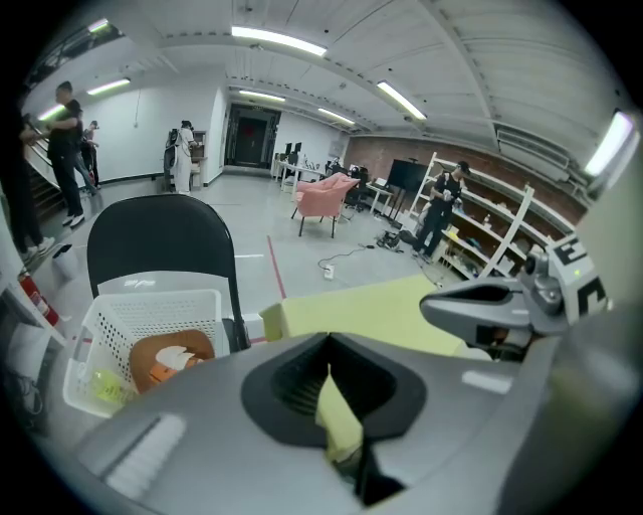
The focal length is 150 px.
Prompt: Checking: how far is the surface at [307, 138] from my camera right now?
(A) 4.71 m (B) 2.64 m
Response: (A) 4.71 m

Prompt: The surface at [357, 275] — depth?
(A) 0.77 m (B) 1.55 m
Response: (B) 1.55 m

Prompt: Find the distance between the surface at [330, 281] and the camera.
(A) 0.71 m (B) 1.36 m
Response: (B) 1.36 m

